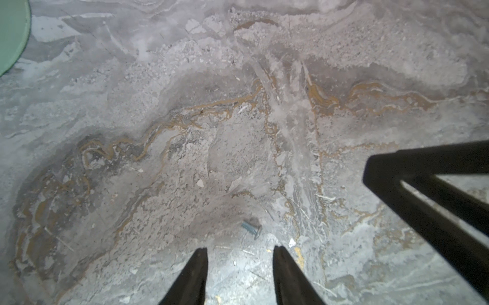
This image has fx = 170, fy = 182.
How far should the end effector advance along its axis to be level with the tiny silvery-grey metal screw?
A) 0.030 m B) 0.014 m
A
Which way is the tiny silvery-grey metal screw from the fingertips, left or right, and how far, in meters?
right: 0.009 m
